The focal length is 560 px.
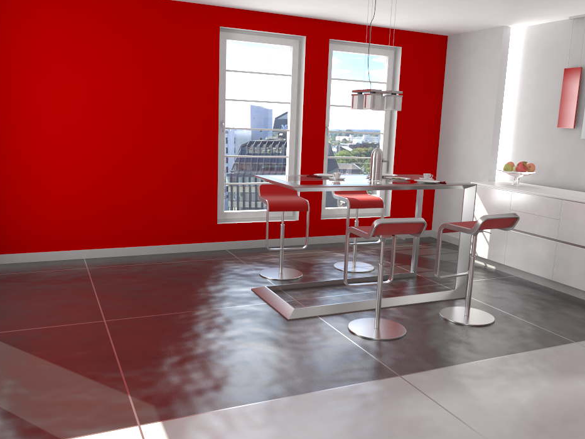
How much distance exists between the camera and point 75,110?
544 cm

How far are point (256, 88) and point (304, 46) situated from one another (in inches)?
28.5

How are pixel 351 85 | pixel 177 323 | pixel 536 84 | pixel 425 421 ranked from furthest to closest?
1. pixel 351 85
2. pixel 536 84
3. pixel 177 323
4. pixel 425 421

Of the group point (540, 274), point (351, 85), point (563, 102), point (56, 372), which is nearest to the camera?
point (56, 372)

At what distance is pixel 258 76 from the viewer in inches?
246

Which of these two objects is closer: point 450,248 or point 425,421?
point 425,421

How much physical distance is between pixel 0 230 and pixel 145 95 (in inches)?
74.8

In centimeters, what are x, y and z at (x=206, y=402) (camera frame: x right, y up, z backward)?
(-45, -95, -290)

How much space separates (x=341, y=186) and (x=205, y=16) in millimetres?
2789

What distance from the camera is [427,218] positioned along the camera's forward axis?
742 centimetres

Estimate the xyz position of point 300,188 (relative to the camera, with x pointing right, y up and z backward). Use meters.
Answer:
(0.06, 0.22, -4.01)

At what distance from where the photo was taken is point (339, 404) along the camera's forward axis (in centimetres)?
292

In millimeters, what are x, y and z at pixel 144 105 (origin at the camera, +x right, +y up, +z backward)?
(-1500, 1153, -5690)

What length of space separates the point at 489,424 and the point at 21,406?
2347 mm

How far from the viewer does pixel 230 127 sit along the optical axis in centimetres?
621

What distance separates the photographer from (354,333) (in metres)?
3.90

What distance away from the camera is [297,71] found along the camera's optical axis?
21.0ft

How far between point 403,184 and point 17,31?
374 cm

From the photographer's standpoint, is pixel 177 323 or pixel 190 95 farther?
pixel 190 95

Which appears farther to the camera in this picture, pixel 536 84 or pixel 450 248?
pixel 450 248

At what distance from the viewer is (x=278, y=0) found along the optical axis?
17.8 ft

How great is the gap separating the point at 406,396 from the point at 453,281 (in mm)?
2512

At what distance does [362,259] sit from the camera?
20.0ft
